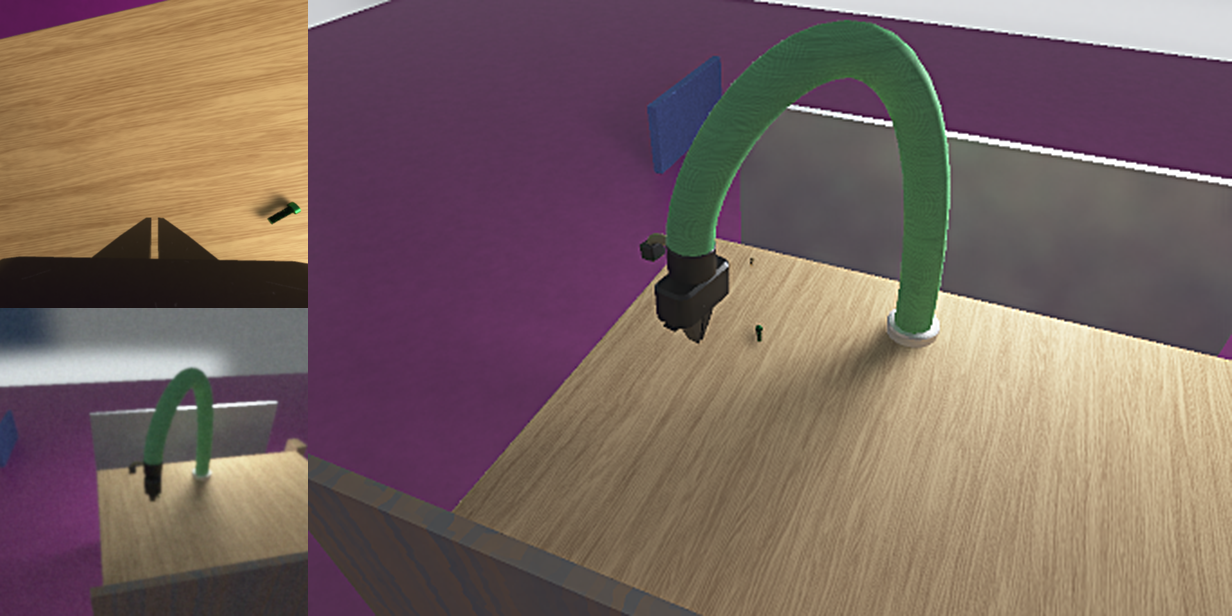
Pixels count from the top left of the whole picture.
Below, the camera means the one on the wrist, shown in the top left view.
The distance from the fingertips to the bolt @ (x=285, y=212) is 163 mm.
